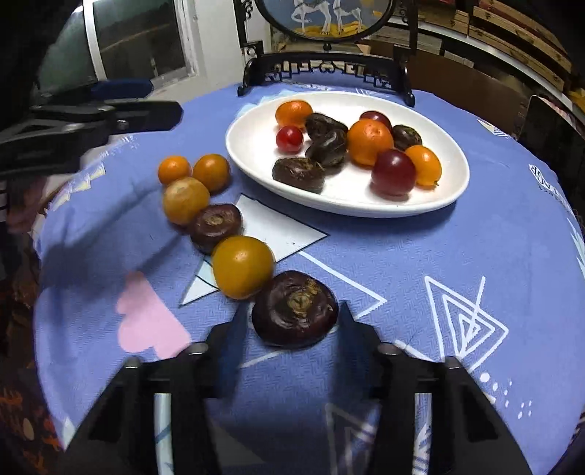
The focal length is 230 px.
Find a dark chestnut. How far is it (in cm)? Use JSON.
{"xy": [295, 310], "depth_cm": 11.0}
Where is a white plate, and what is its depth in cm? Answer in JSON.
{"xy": [251, 144], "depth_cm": 22.2}
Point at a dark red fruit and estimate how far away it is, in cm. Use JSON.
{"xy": [393, 172], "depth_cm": 15.1}
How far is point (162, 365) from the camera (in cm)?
6.9
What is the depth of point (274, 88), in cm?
41.4
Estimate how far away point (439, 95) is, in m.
0.736
